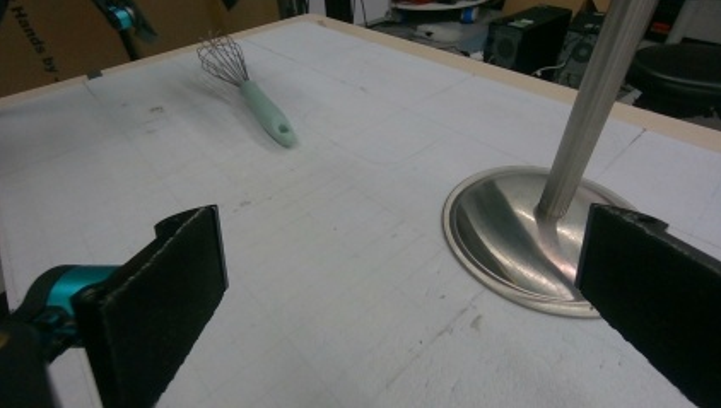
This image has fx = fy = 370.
(1) Compute the depth of the whisk at pixel (257, 93) in camera coordinates. I need it in mm.
Solution: It's 414 mm away.
(2) What's the camera depth reading for pixel (318, 352)? I need it in mm.
Solution: About 206 mm from the camera.
(3) Using depth, how far is the whisk at pixel (257, 93) from pixel (252, 306)? I need it in mm.
Solution: Around 267 mm.
(4) I'd like the distance from the camera to pixel (684, 166). I need it in mm.
Solution: 311 mm or so.
